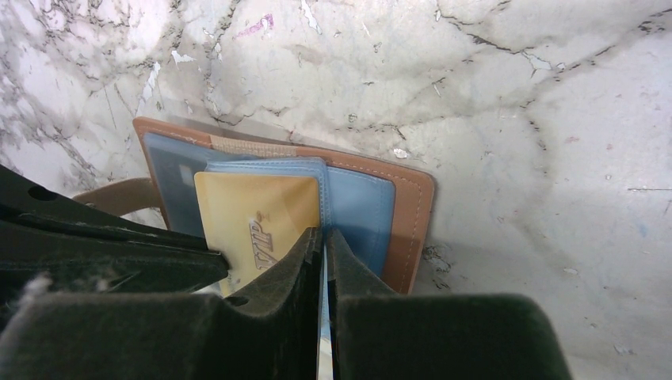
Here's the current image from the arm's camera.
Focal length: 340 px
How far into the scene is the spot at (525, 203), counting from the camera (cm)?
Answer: 10.7 centimeters
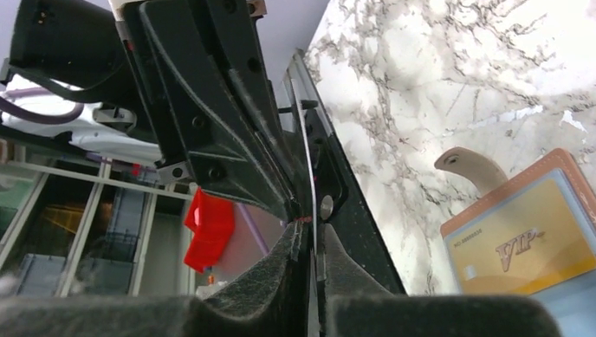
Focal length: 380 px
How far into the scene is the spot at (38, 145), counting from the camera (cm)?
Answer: 48.1 centimeters
